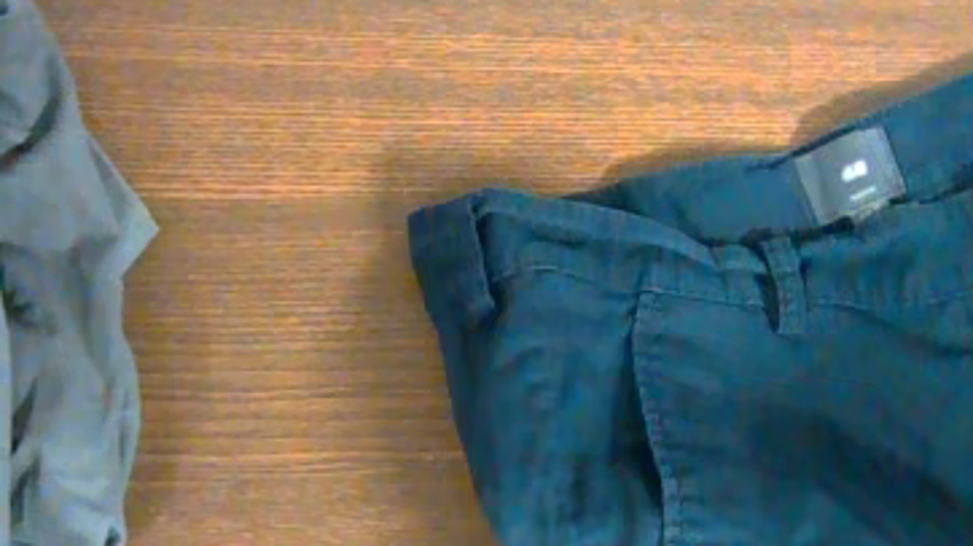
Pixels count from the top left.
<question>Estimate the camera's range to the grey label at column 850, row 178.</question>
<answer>34.5 centimeters</answer>
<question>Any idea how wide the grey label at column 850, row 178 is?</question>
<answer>4.0 centimeters</answer>
